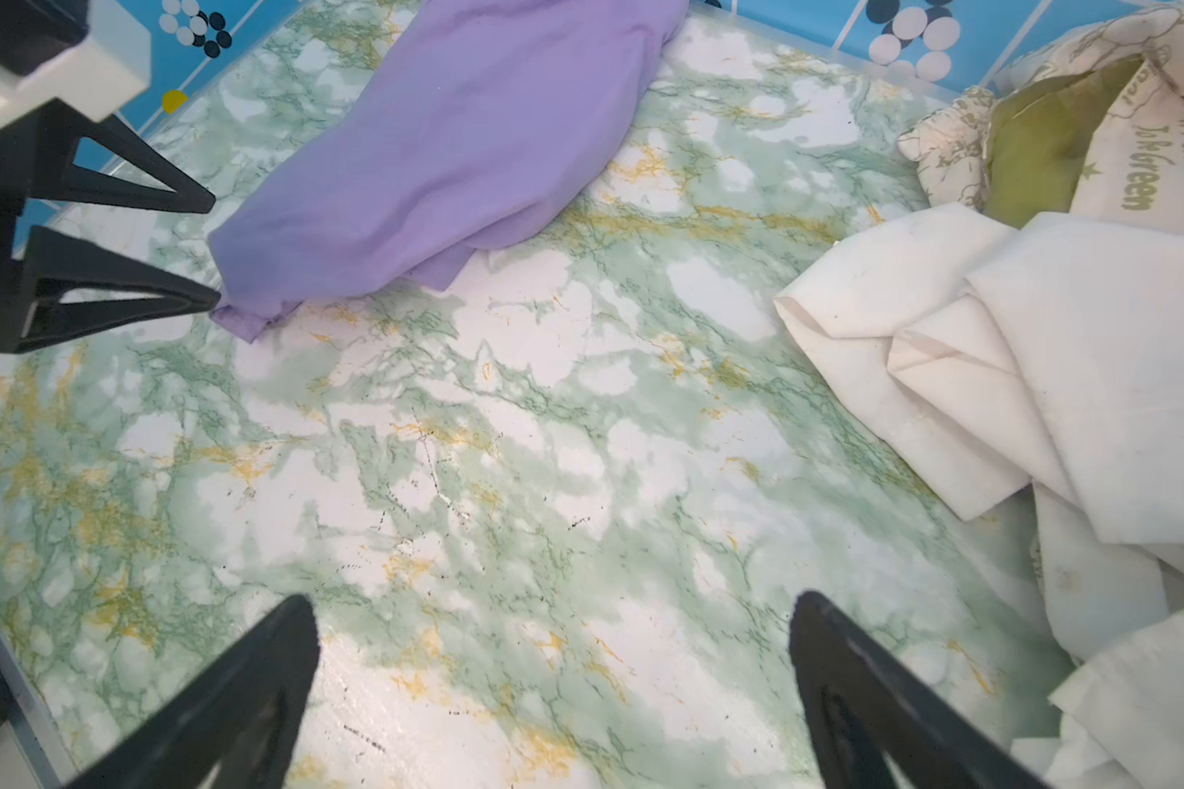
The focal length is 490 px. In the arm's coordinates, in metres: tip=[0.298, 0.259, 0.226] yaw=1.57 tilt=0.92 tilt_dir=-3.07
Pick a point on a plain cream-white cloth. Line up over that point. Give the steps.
Plain cream-white cloth: at (1020, 340)
Going straight down, the gripper lands at: (576, 600)
Offset right in the picture ≈ 0.237 m
Offset up in the picture ≈ 0.114 m
Picture right, in the arm's axes = (cos(yaw), sin(yaw)) = (cos(1.57), sin(1.57)) = (0.001, 1.000)
Picture up, in the arm's axes = (-sin(yaw), cos(yaw)) = (-1.000, 0.001)
Move = offset right * picture right + offset up * picture up = 0.237 * (0.001, 1.000) + 0.114 * (-1.000, 0.001) = (-0.114, 0.237) m
Target = tip + move = (0.298, 0.259) + (-0.114, 0.237) = (0.184, 0.496) m
Length of the move = sqrt((-0.114)^2 + 0.237^2) = 0.263 m
Already lined up (within 0.02 m)? 0.263 >= 0.02, so no
